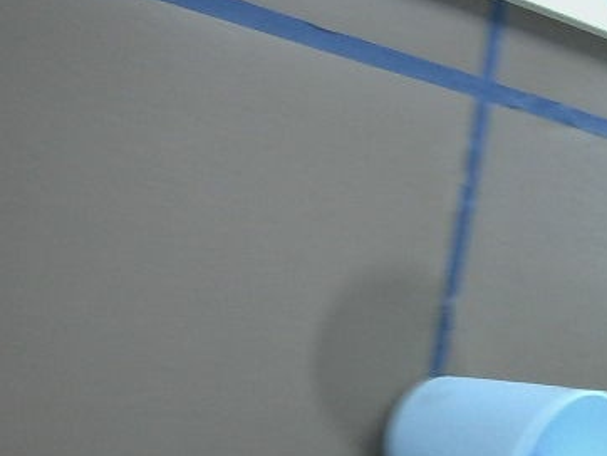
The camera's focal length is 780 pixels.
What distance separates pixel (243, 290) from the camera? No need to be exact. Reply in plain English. It's 12 inches away.
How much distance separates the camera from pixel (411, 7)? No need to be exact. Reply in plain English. 14 inches.
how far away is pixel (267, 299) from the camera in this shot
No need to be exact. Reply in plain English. Roughly 13 inches.
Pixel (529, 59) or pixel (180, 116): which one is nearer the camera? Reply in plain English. Pixel (180, 116), I think.
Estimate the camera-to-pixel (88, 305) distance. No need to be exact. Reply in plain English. It's 11 inches away.
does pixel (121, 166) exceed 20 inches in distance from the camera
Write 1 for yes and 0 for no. 0
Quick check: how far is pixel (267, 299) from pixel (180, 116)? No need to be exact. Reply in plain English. Roughly 3 inches in a straight line.
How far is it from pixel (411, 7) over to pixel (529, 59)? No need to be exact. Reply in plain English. 3 inches
